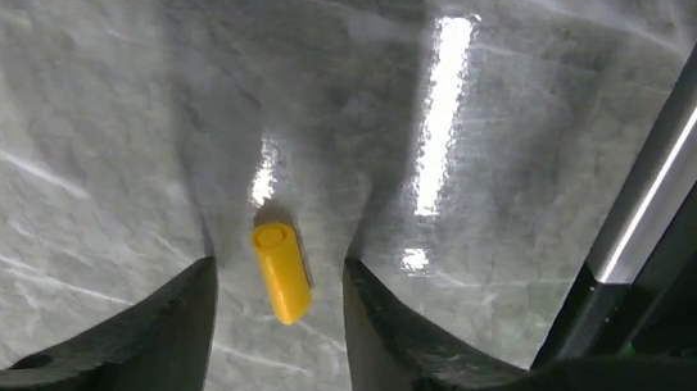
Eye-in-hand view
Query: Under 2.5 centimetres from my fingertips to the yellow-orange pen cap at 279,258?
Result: yes
